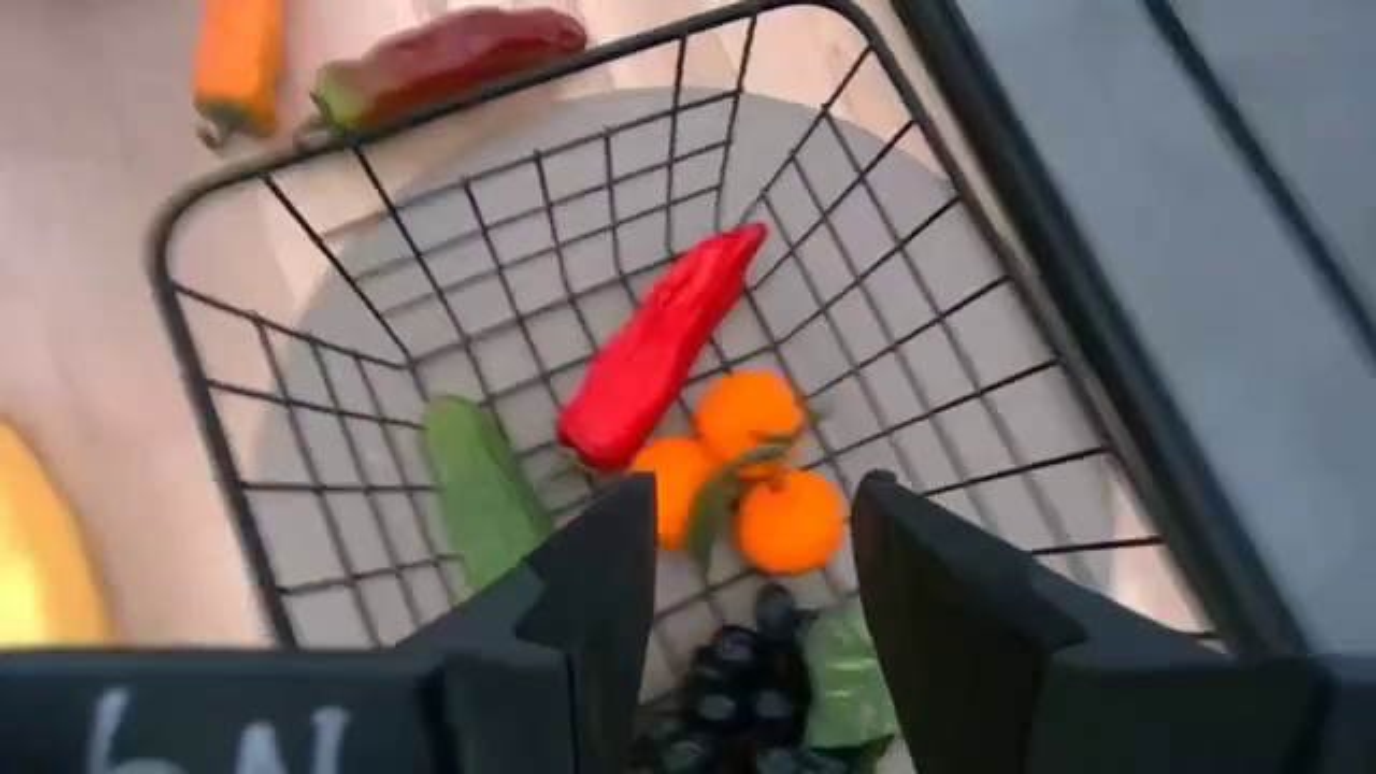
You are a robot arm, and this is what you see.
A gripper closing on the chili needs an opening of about three centimetres.
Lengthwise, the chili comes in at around eleven centimetres.
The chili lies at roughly twenty-eight centimetres from the camera.
